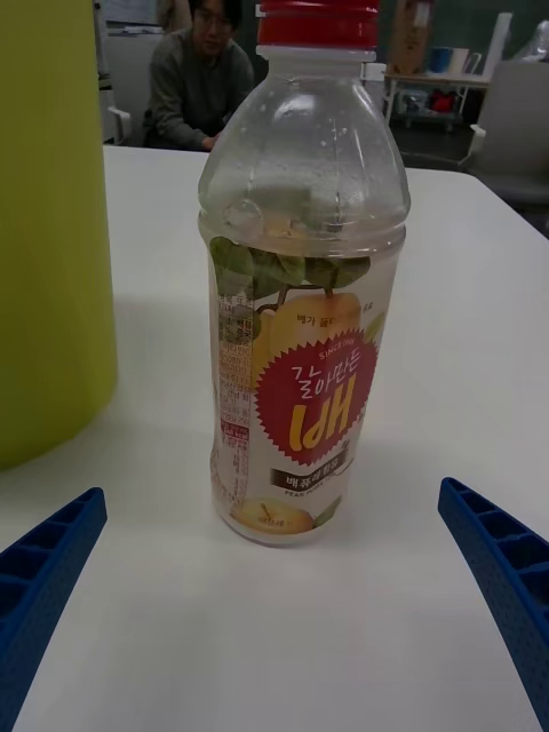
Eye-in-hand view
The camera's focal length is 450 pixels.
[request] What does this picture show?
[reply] A clear plastic bottle with a red cap and a pear-themed Korean label stands on a white table between two blue gripper fingers, with a yellow-green object at the left and a person seated in the background.
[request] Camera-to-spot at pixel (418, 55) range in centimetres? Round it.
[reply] 382 cm
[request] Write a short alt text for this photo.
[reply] A gripper's blue fingers on either side of a red-capped drink bottle on a white table.
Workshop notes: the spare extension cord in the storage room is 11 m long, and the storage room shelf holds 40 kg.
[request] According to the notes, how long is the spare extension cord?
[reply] 11 m
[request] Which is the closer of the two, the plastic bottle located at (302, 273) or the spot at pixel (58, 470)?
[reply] the plastic bottle located at (302, 273)
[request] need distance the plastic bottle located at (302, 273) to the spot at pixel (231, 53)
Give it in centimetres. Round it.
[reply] 215 cm
